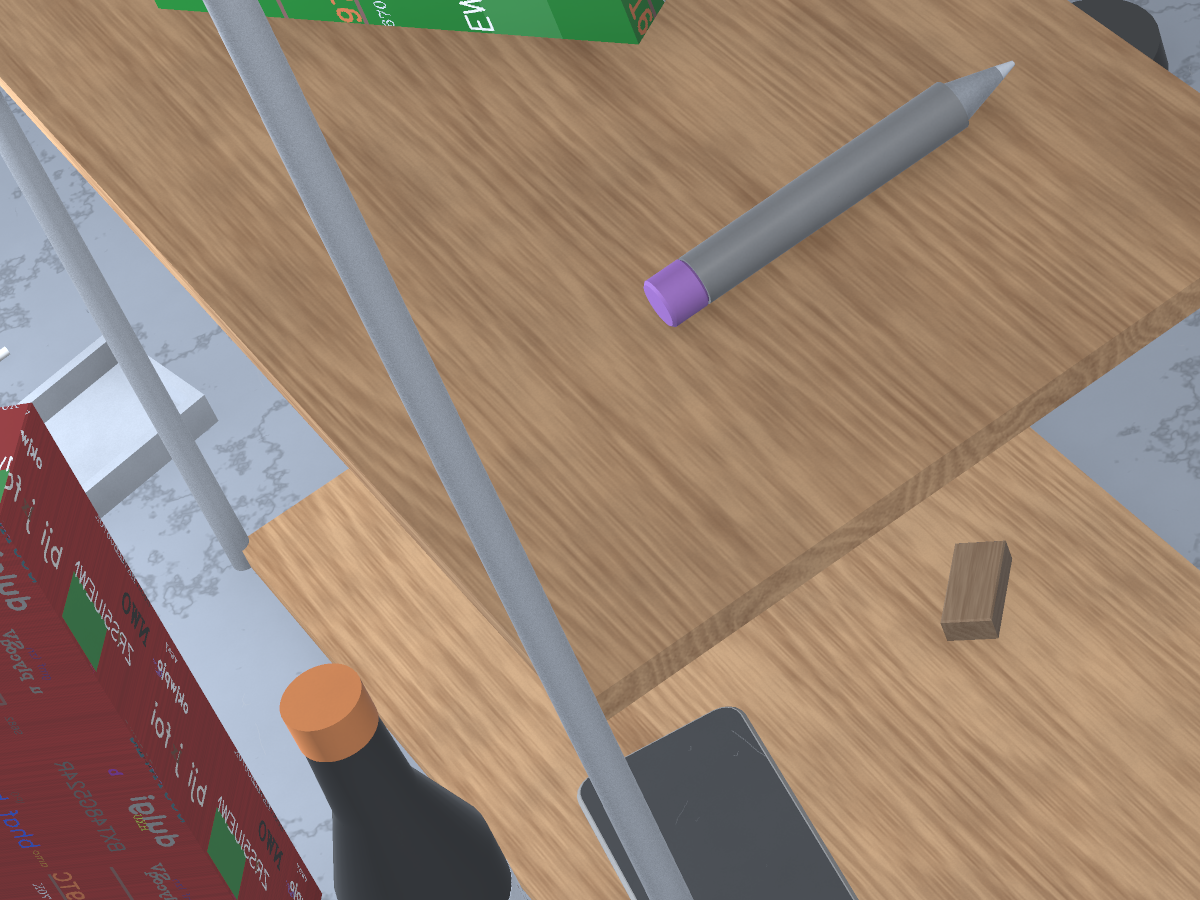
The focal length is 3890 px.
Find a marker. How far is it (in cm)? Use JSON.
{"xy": [818, 195], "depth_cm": 125.7}
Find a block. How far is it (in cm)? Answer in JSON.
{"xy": [976, 591], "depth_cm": 155.9}
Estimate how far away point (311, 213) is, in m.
1.010
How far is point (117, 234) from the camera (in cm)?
193.5
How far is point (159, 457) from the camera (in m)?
1.799
